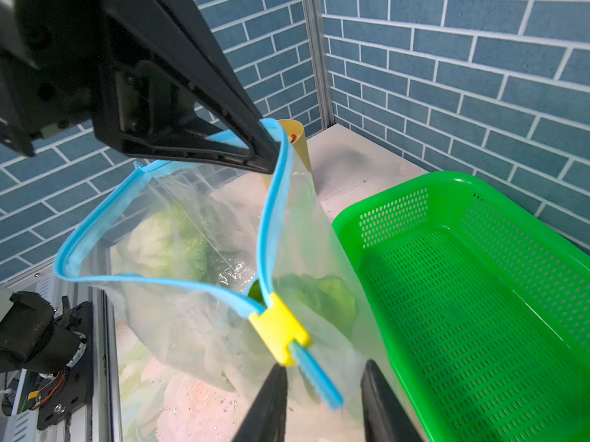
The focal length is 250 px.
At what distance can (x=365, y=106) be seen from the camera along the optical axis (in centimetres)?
66.5

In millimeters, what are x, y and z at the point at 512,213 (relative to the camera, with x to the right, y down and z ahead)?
(313, -10, 331)

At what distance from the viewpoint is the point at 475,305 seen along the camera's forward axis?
349mm

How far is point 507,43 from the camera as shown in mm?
342

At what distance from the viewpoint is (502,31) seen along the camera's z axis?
342 mm

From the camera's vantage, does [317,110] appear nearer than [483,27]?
No

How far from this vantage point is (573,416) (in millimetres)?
246

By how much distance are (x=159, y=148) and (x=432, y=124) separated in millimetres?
548

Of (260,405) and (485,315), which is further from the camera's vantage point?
(485,315)

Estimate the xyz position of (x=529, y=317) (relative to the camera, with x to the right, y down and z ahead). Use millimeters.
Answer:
(334, 128, 321)

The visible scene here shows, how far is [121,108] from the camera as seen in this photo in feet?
0.388

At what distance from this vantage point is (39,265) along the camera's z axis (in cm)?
65.1

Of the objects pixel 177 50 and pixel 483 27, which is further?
pixel 483 27

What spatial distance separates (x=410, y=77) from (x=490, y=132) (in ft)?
0.624

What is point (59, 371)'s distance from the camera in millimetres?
432

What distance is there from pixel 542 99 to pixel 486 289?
276mm

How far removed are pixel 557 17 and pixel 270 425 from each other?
49.4cm
